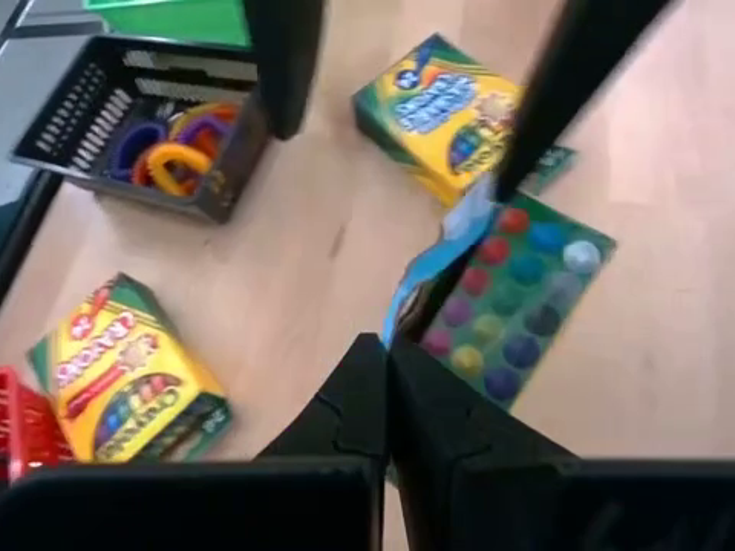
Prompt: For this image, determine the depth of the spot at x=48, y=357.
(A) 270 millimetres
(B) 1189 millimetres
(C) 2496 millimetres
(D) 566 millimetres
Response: A

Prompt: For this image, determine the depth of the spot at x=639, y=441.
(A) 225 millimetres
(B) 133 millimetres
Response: A

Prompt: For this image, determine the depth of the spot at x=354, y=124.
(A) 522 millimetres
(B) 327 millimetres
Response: B

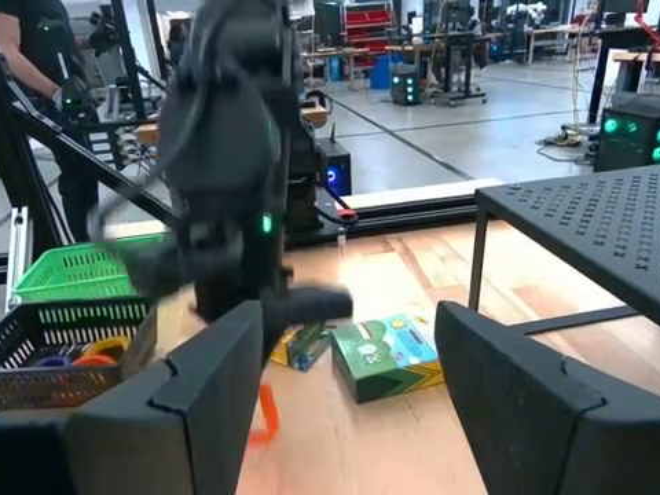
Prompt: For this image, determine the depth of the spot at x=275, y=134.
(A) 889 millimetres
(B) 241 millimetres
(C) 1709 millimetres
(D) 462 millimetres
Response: B

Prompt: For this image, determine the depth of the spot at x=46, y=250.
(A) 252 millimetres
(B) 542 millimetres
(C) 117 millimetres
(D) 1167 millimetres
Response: B

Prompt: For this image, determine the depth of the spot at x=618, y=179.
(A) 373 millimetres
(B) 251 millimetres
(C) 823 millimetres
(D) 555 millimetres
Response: A

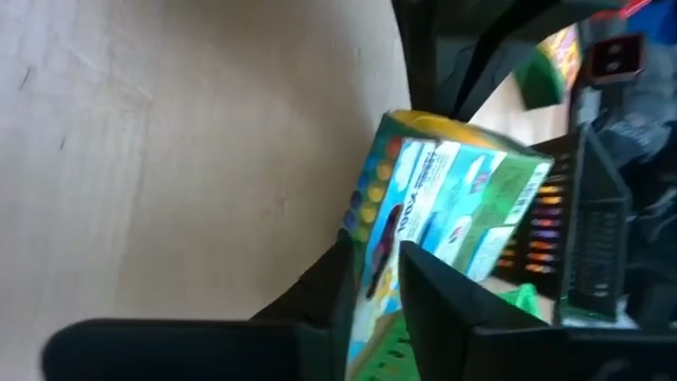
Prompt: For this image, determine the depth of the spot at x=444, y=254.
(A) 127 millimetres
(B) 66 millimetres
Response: A

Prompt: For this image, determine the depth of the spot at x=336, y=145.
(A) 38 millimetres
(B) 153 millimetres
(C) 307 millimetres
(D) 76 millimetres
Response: B

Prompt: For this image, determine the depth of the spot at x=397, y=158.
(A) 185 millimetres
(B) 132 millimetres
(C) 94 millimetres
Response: C

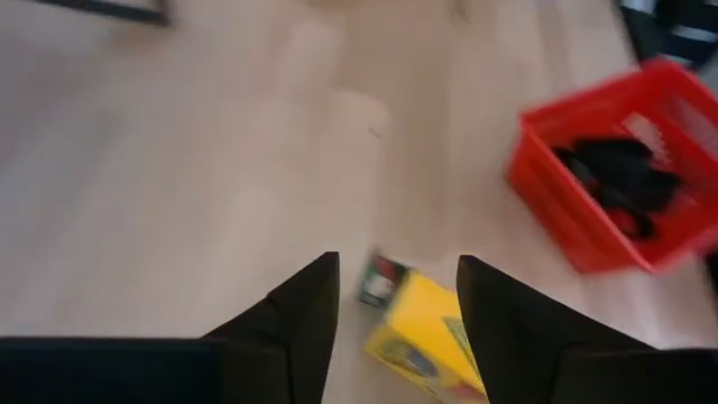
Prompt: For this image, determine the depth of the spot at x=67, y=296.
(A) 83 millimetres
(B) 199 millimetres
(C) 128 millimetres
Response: B

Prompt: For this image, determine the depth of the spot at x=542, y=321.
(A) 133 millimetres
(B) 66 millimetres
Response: B

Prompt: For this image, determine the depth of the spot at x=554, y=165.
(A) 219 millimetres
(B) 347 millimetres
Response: A

